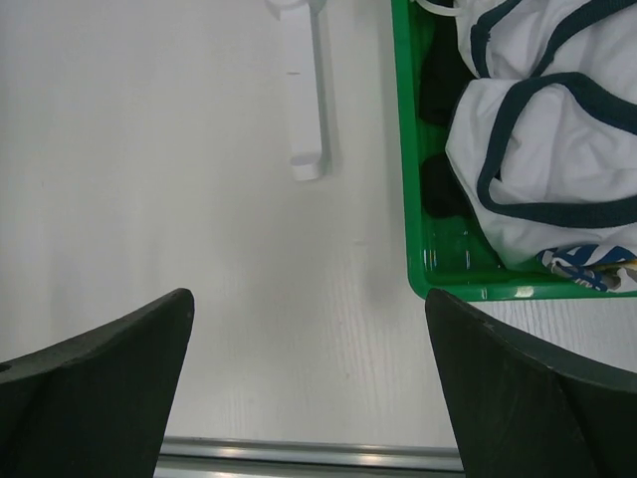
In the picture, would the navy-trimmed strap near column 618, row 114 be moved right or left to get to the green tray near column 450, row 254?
left

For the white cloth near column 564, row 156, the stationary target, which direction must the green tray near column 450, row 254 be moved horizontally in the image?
right

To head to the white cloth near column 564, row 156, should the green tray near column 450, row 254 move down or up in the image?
up

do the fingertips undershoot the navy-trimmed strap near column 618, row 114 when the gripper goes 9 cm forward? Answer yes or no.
yes

